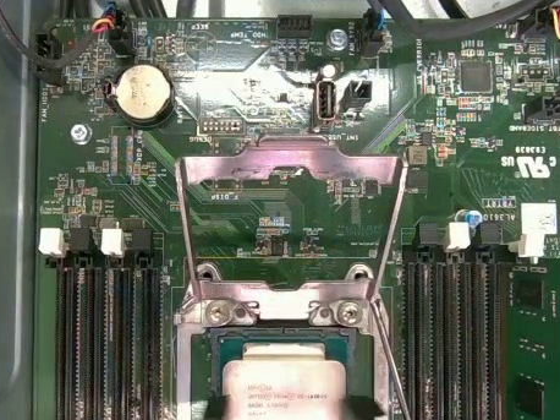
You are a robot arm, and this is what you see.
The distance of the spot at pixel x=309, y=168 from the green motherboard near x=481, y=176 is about 0.063 metres.
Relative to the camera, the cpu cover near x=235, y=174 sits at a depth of 0.173 metres.
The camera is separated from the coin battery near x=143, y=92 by 0.173 metres.
